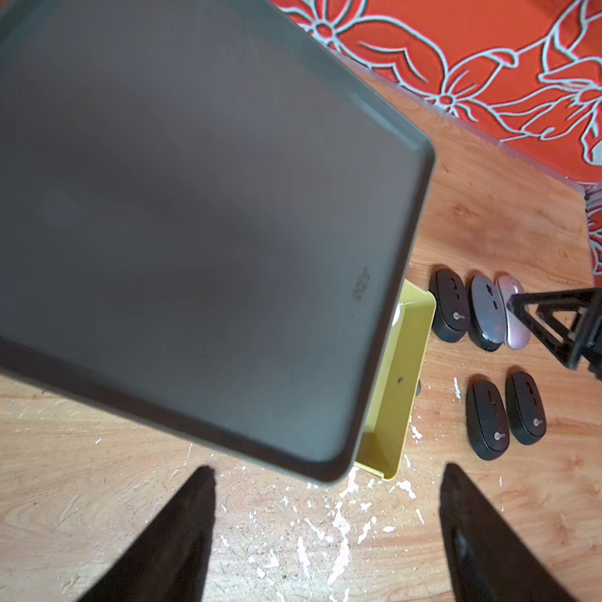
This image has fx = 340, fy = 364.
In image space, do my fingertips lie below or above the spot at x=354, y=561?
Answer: above
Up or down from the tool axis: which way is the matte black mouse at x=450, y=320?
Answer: down
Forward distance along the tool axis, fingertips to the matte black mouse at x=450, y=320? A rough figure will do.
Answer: approx. 13 in
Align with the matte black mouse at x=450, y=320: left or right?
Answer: right
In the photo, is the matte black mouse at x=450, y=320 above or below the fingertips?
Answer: above
